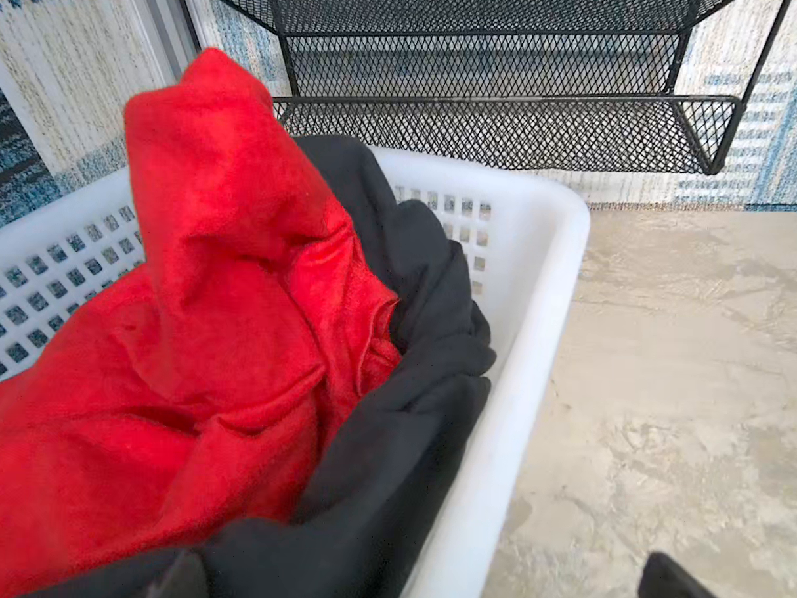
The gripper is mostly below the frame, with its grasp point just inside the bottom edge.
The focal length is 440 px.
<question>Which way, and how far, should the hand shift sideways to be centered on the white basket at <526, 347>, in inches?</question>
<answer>1.4 inches to the right</answer>
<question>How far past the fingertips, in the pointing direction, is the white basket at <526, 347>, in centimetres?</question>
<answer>6.4 centimetres</answer>
